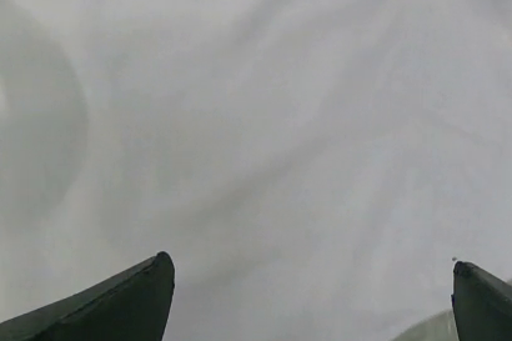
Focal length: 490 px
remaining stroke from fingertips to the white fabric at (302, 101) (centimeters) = 22.0
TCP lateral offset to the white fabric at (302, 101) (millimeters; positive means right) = -18
